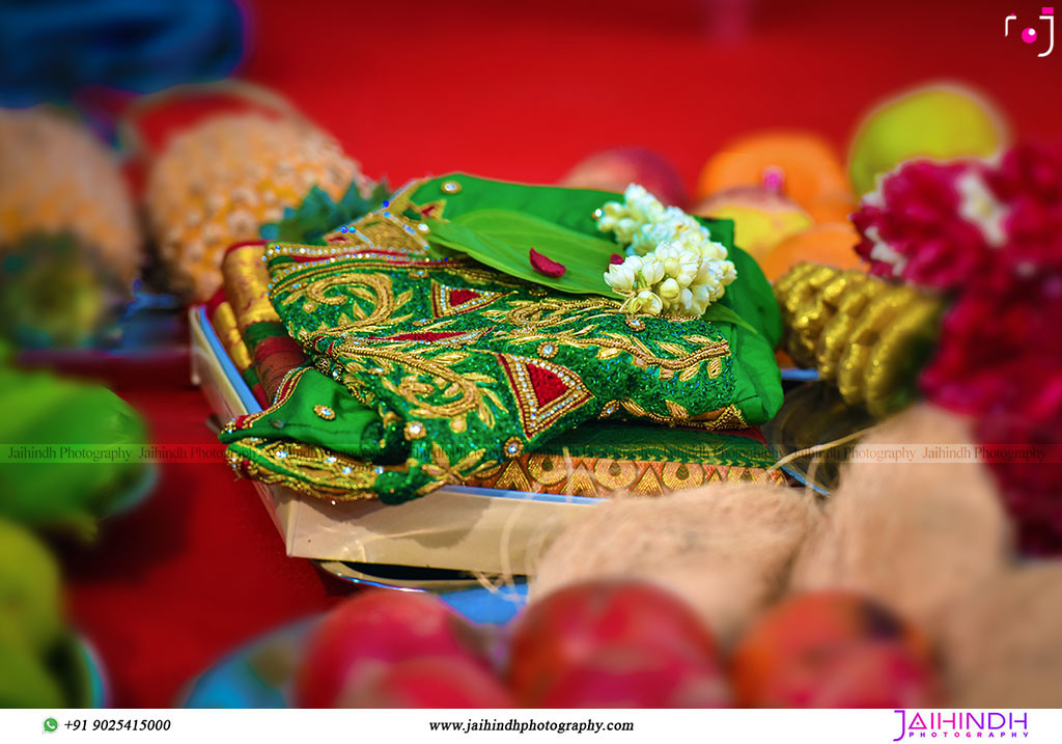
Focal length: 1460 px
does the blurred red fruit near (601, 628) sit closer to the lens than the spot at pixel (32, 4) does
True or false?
True.
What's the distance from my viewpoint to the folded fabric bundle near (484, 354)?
Around 0.782 m.
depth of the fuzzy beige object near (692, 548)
Around 0.594 m.
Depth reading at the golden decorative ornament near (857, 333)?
Around 0.679 m.
